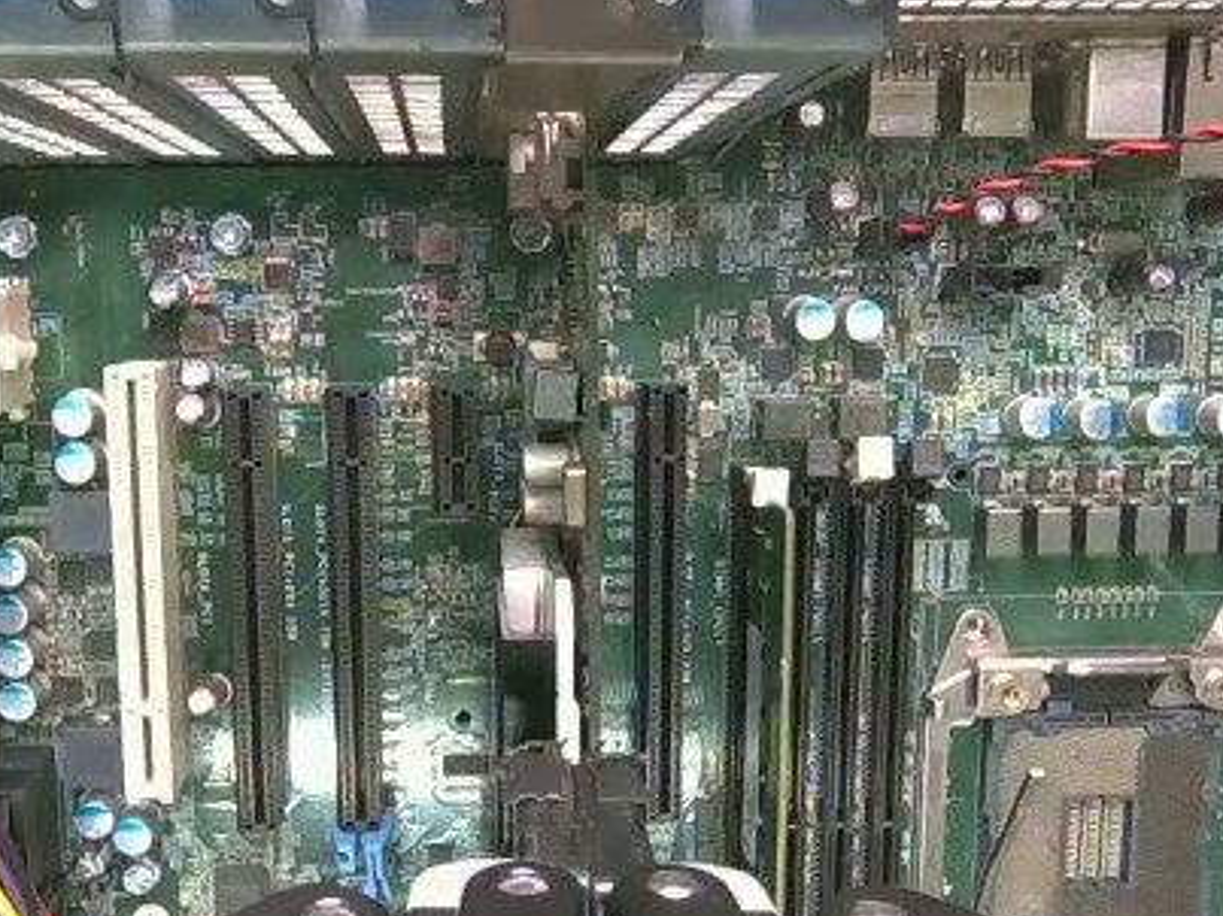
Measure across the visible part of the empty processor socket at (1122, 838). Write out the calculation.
Real span ≈ 4.2 cm
Endpoints: (1013, 827), (1200, 846)
Span in pixels = √((1200 - 1013)² + (846 - 827)²) = 188 px
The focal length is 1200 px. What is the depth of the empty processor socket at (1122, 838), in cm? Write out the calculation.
Depth = focal length · real span / span in pixels = 1200 · 4.2 / 188 = 26.8 cm
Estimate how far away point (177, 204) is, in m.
0.233
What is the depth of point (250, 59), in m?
0.131
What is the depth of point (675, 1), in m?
0.127
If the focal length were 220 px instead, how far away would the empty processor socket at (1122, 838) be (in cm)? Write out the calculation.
Depth = focal length · real span / span in pixels = 220 · 4.2 / 188 = 4.9 cm
